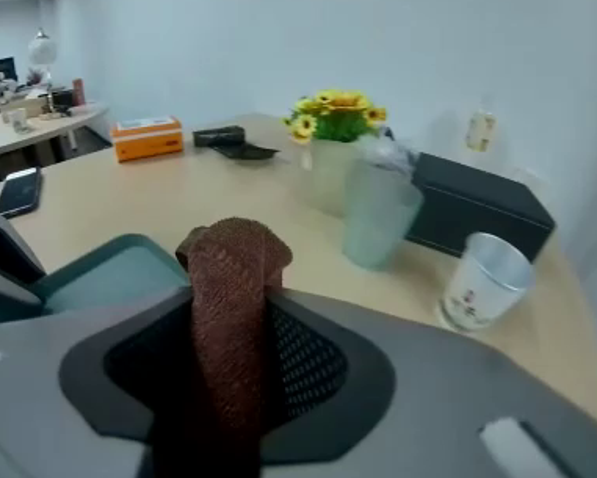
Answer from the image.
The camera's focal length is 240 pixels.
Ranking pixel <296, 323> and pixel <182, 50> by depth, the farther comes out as pixel <182, 50>.
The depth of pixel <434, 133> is 620 mm.
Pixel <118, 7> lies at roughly 796 mm from the camera.
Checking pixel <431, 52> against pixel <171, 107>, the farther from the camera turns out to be pixel <171, 107>.
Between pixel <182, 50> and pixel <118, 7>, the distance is 943 mm.
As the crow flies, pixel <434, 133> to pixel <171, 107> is 1290 mm.
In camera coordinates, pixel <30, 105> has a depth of 505 mm.
